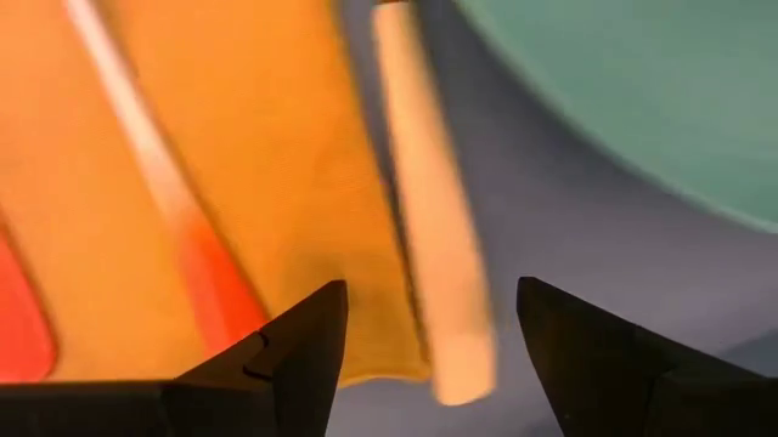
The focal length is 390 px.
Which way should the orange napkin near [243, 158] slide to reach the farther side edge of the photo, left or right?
right
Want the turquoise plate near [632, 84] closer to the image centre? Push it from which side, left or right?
right
